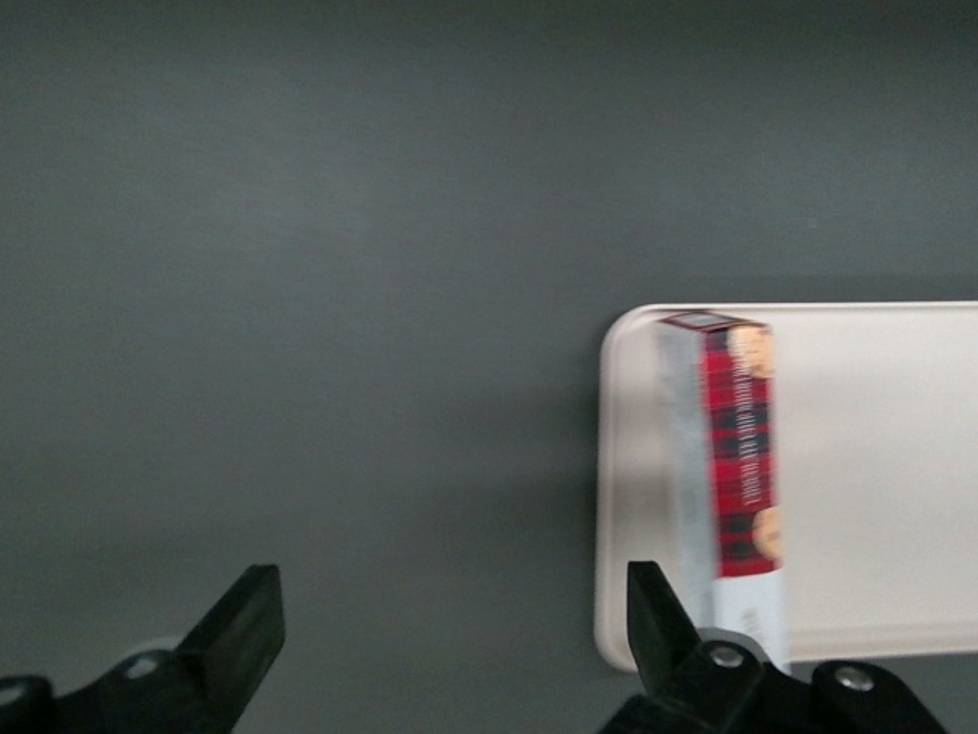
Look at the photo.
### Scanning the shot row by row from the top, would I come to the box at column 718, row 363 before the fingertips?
yes

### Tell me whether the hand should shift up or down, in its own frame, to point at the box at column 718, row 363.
up

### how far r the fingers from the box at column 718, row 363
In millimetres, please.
192 mm

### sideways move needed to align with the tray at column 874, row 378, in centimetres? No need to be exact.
right 28 cm

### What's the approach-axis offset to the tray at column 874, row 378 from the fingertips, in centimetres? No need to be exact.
25 cm

